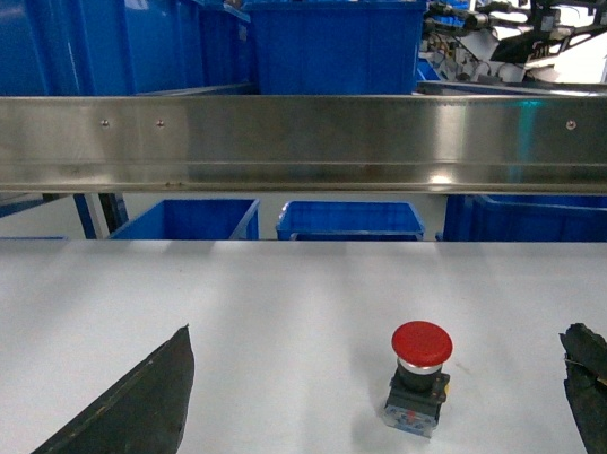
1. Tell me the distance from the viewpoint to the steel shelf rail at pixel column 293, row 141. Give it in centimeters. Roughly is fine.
The steel shelf rail at pixel column 293, row 141 sits about 45 cm away.
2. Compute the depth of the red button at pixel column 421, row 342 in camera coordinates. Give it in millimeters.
Somewhere near 286 mm.
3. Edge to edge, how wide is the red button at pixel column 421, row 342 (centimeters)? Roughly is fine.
Around 4 cm, I'd say.
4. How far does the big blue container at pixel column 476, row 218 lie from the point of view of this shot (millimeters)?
Approximately 830 mm.
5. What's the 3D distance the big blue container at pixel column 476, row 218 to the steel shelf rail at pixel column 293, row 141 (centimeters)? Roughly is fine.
That's roughly 49 cm.
